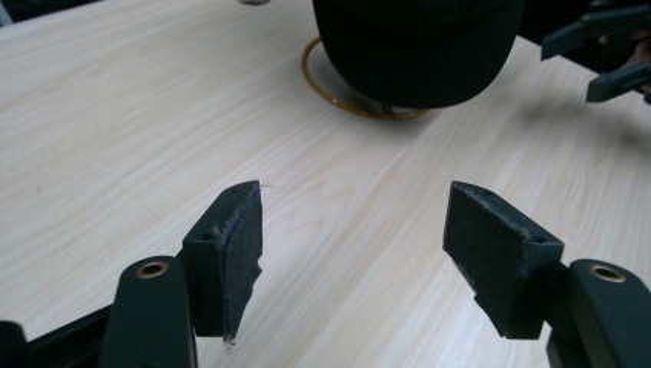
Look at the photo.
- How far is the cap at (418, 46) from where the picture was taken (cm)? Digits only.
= 25.4
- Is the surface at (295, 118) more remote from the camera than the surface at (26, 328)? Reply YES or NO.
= YES.
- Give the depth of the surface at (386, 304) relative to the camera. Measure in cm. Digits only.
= 21.9
